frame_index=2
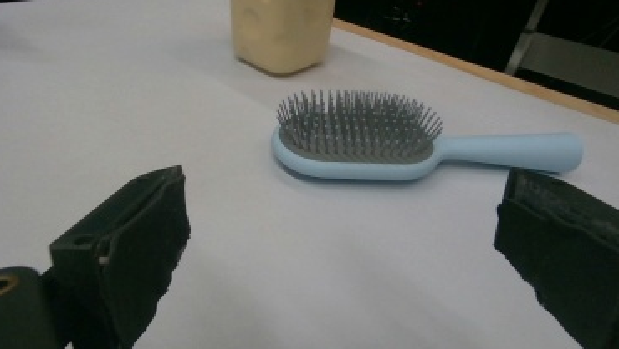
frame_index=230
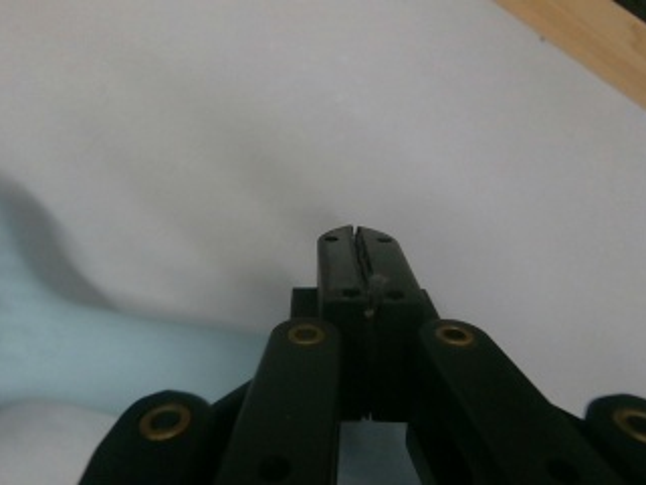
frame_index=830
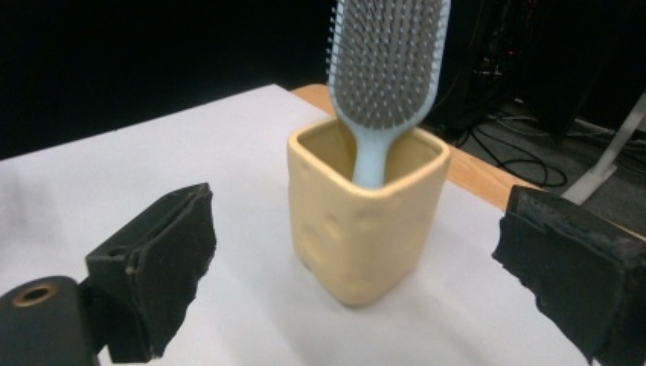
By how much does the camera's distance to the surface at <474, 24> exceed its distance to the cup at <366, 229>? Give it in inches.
39.3
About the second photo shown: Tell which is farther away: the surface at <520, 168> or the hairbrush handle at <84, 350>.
surface at <520, 168>
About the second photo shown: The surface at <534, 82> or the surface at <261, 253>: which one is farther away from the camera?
surface at <534, 82>
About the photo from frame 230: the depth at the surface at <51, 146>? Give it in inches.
4.8
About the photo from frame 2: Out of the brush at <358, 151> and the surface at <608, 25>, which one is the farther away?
surface at <608, 25>
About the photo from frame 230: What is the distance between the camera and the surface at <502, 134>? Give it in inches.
6.4
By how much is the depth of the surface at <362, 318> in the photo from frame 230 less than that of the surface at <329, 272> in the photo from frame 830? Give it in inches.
5.9
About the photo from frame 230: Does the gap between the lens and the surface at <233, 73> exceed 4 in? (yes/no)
Yes
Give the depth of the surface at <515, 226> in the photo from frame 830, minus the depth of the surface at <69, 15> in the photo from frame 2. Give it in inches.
-14.2
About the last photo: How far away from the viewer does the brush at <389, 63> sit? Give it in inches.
7.8
